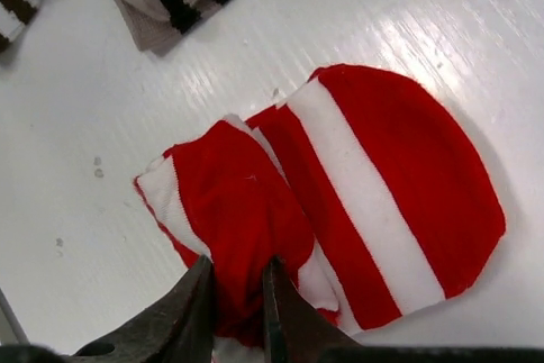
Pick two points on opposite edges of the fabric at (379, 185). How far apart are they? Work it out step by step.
True size ~ 8.5 cm
Edge pixels: (214, 262), (470, 144)
Apparent size = sqrt((470 - 214)**2 + (262 - 144)**2) = 282 px
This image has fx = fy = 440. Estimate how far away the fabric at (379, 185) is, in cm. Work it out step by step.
Depth = focal length * true size / apparent size = 440 * 8.5 / 282 = 13.3 cm
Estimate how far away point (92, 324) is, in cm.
19.6
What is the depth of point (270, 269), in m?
0.125
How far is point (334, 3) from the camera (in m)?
0.152
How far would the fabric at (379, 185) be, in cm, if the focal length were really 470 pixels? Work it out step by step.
Depth = focal length * true size / apparent size = 470 * 8.5 / 282 = 14.2 cm
